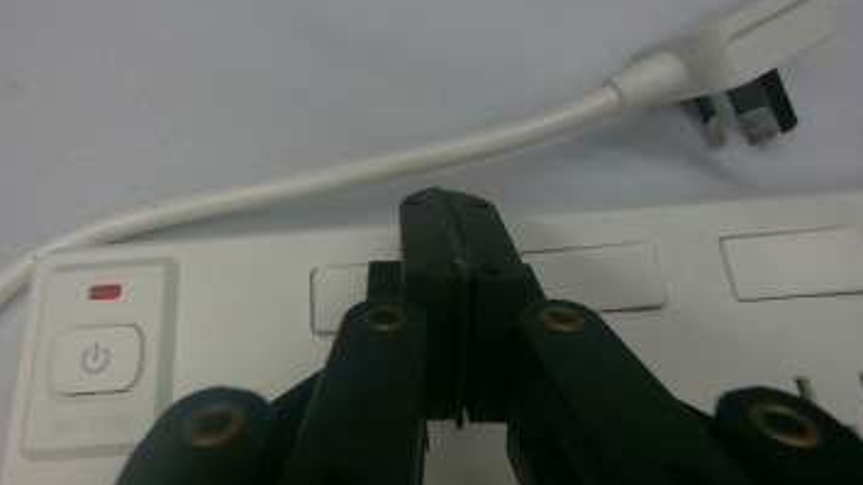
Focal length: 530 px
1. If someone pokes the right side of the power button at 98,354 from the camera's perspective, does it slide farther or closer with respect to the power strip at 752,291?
farther
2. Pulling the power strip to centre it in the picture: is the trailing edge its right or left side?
right
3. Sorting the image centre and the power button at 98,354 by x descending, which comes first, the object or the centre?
the centre
